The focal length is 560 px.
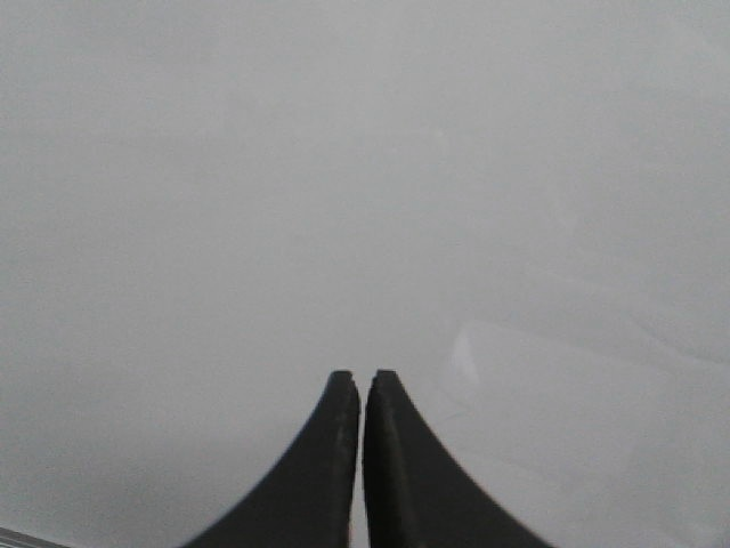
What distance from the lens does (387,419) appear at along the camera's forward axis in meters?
0.092

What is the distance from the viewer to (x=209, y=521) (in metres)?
0.278

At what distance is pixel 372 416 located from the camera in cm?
9.8

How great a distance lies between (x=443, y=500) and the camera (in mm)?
71

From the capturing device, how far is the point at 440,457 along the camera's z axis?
0.082m

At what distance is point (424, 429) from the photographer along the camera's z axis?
9.0 centimetres

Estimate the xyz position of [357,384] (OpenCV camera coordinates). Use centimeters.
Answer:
(-0.2, 2.5, 10.5)

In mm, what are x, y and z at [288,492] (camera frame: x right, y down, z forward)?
(-10, 30, 72)

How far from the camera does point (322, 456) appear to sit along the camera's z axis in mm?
81

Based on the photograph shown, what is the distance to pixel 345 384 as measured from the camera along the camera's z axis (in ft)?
0.347

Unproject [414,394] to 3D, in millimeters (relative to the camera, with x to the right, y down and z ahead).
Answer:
(22, 64, 253)

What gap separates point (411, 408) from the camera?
9.5cm
